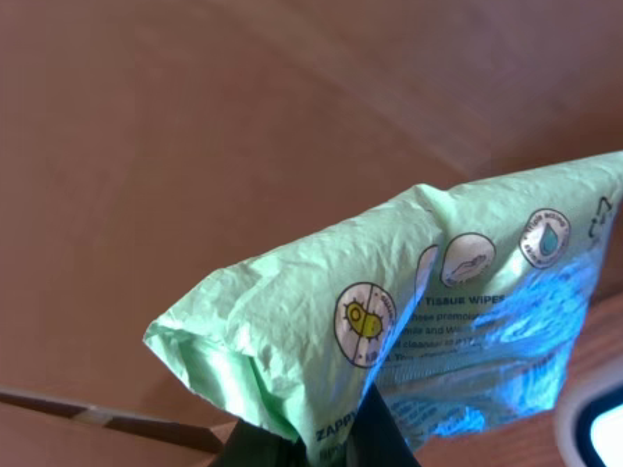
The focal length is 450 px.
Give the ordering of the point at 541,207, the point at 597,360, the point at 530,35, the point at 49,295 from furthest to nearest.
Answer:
the point at 49,295, the point at 597,360, the point at 530,35, the point at 541,207

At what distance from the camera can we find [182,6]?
15.3cm

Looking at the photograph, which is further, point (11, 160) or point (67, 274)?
point (67, 274)

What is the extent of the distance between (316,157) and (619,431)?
0.514ft

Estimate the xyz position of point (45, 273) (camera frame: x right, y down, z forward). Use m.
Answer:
(-0.179, 0.027, 0.304)

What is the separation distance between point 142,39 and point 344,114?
8.0 centimetres

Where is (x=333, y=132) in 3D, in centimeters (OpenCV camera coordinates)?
(0.9, -4.2, 19.0)

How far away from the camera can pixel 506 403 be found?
0.379 feet

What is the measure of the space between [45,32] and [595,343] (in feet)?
1.03

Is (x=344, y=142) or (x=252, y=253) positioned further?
(x=252, y=253)

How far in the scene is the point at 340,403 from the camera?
0.221ft

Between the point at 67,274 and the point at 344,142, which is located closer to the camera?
the point at 344,142

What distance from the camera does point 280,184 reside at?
0.22 meters

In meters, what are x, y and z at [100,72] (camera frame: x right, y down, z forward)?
(-0.082, -0.062, 0.175)

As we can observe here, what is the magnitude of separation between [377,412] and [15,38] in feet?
0.60

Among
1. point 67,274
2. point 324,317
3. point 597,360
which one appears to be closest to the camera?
point 324,317

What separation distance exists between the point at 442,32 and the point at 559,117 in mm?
61

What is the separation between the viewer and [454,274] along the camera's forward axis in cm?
8.9

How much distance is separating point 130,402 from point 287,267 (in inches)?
21.96

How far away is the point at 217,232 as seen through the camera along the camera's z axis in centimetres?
25.1

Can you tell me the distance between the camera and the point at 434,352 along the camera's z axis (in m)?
0.10

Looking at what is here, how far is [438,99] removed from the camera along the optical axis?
173mm

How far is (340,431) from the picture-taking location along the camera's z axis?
0.221 ft
